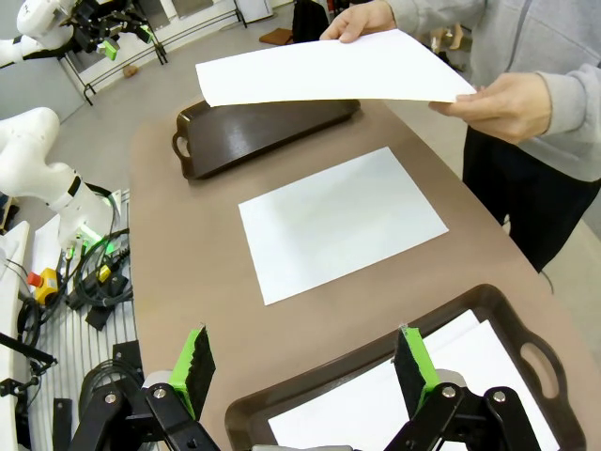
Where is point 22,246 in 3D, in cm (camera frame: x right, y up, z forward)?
(-96.2, -3.7, 87.3)

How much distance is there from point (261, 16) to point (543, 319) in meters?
4.253

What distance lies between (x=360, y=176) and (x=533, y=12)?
41.2 centimetres

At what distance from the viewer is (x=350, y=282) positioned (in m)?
0.475

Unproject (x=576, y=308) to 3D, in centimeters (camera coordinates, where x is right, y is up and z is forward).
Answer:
(115.4, -30.7, 107.2)

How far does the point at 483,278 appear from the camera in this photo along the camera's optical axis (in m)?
0.430

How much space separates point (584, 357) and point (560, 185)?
1.113 feet

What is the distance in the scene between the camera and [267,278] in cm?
50.9

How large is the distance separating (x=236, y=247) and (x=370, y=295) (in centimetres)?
23.4

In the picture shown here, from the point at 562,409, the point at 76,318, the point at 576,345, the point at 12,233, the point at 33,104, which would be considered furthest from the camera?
the point at 33,104

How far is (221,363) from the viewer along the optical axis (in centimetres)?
44.7

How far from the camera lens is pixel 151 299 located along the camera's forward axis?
534 millimetres

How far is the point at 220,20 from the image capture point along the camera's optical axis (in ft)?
11.693

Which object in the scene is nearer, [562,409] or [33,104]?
[562,409]

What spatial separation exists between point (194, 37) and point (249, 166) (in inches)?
158.52

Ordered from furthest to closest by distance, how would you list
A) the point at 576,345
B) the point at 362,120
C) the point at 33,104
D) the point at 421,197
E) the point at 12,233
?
the point at 33,104, the point at 12,233, the point at 362,120, the point at 421,197, the point at 576,345

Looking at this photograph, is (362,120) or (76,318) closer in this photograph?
(362,120)

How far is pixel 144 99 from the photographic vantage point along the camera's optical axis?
118.15 inches

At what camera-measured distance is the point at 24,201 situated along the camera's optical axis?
266.4cm

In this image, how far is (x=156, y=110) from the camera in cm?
275.7

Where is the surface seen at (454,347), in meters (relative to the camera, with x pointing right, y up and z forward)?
(0.193, -0.141, 0.385)

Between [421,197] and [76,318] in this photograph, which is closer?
[421,197]

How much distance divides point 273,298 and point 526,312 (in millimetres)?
364
